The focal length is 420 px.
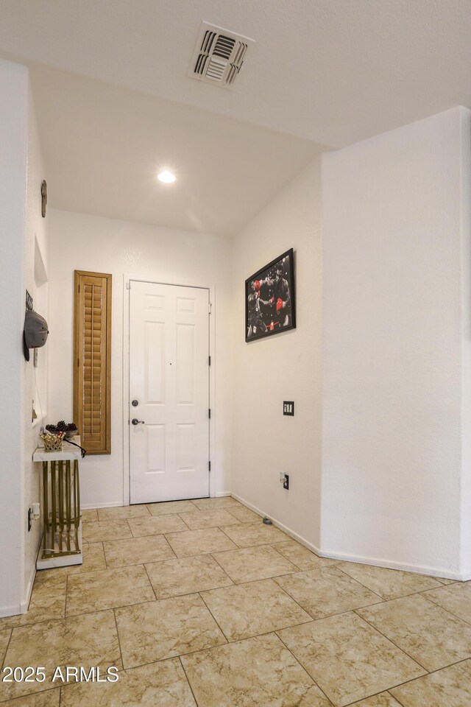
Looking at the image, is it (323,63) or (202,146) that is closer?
(323,63)

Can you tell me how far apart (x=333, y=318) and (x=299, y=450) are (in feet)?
3.33

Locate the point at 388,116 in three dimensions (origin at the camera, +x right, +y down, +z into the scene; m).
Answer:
(0.95, -1.46, 2.59)

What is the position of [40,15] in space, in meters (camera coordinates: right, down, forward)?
(-0.88, -1.52, 1.89)

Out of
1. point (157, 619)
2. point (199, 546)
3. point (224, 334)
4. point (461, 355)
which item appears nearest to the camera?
point (157, 619)

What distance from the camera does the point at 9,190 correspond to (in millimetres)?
2139

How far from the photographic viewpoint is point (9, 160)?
7.03 ft

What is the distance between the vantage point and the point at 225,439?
445cm

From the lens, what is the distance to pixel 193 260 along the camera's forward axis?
14.4 ft

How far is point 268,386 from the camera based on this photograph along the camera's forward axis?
3.65 m

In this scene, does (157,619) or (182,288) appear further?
(182,288)

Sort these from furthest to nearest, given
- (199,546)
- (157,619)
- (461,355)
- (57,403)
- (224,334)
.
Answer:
1. (224,334)
2. (57,403)
3. (199,546)
4. (461,355)
5. (157,619)

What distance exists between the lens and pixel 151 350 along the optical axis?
13.6 feet

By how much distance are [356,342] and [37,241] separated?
2.22 m

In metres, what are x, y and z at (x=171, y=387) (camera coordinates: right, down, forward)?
(-0.64, 0.34, 4.22)

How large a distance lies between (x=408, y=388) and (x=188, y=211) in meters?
2.52

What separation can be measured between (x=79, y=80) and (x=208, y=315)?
8.22ft

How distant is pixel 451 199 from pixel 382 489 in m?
1.83

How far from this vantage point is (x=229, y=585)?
242 cm

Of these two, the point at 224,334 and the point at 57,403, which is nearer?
the point at 57,403

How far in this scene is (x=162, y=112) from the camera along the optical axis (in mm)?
2500

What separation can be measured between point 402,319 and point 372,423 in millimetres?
687

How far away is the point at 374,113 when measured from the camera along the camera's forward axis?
2551mm
